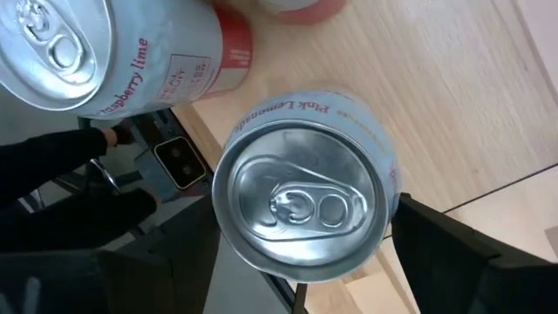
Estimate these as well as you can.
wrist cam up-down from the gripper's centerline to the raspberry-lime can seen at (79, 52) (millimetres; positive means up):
56
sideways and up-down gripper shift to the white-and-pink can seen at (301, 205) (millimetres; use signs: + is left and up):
[4, 9]
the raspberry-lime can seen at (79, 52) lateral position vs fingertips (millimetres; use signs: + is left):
74
